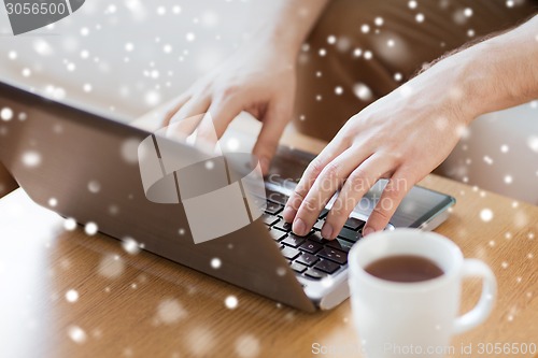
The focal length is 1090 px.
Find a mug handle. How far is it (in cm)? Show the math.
Pixel: (484, 298)
Opposite edges: (467, 330), (484, 263)
Span in pixels = √((484 - 467)² + (330 - 263)²) = 69 px
Real span ≈ 5.8 cm
Depth = focal length · real span / span in pixels = 1090 · 5.8 / 69 = 91.6 cm
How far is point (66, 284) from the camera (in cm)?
110.1
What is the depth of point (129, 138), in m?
0.928
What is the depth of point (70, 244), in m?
1.170
